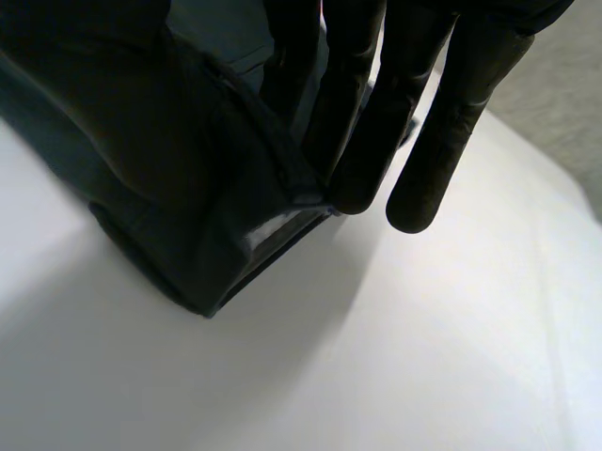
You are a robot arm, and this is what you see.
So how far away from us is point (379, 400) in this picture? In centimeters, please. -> Close to 14.3 centimeters.
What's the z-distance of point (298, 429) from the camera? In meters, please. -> I'd estimate 0.121 meters.
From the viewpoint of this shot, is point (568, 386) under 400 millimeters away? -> Yes.
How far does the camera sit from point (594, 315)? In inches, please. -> 11.1 inches from the camera.
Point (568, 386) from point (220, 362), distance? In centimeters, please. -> That's roughly 20.4 centimeters.
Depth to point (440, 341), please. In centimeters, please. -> About 18.0 centimeters from the camera.
